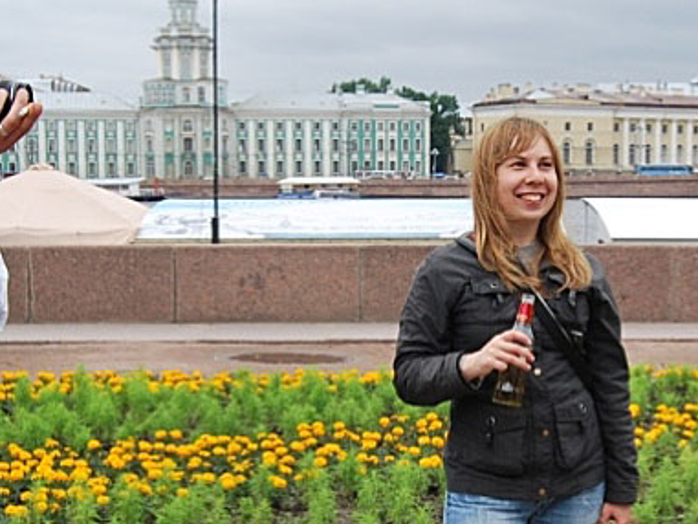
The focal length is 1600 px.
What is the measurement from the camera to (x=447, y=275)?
3.74 metres

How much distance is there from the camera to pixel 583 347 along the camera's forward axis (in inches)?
148

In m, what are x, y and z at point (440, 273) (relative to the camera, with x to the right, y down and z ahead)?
(0.21, 0.03, 3.75)

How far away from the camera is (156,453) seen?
7867mm

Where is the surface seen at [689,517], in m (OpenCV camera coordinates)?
(1.37, 1.02, 6.30)

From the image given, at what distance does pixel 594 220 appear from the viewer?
913 inches

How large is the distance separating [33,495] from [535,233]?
3.37 metres

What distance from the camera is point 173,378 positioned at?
980cm

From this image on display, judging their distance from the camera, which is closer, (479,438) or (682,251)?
(479,438)

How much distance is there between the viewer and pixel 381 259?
15344 mm

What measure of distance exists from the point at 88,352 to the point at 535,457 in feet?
32.2

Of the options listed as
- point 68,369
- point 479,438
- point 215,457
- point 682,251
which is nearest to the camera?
point 479,438

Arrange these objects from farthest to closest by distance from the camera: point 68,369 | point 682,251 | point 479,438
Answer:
point 682,251, point 68,369, point 479,438

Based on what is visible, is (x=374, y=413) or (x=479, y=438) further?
(x=374, y=413)

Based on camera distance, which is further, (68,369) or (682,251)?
(682,251)

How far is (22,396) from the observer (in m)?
9.18

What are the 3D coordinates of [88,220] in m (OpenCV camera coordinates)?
(-3.14, -0.48, 19.96)

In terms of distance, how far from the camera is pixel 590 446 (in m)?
3.73

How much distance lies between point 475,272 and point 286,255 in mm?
11774

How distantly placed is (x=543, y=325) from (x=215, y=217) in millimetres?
15465

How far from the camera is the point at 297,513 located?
6.95m

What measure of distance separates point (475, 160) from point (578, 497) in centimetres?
83

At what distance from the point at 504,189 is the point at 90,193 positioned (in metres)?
17.7
